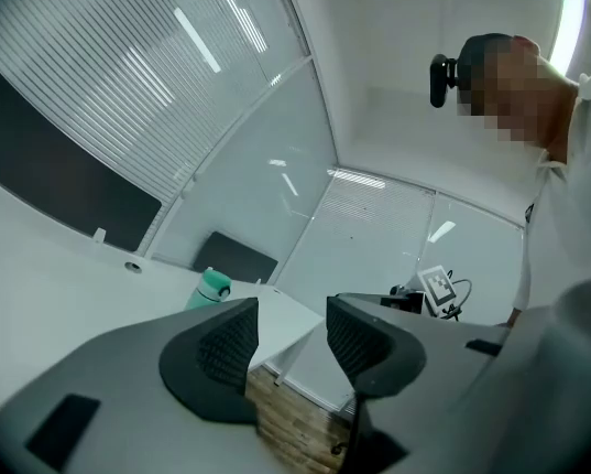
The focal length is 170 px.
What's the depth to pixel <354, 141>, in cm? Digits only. 194.3
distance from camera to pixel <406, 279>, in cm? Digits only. 132.3
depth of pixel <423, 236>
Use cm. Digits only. 137.4
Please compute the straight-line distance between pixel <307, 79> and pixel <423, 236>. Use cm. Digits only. 169.4
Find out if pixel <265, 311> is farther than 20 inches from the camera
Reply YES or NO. YES
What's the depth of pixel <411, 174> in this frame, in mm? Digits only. 1573
